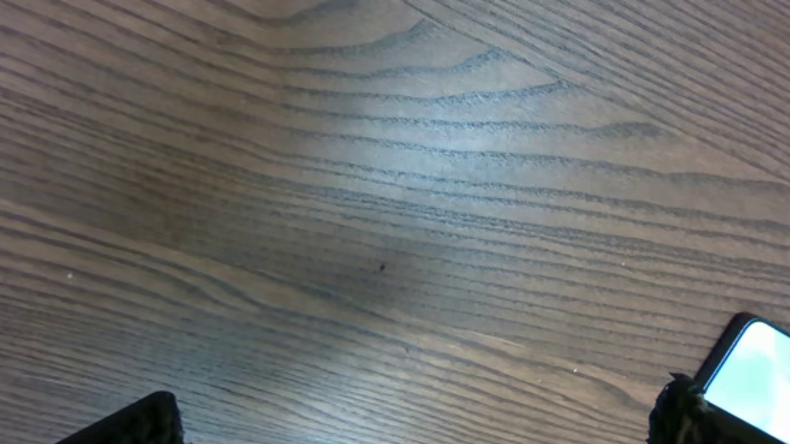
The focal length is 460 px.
* **remaining TCP advance to the phone:** 120mm.
* **required lateral move for the phone:** Right.
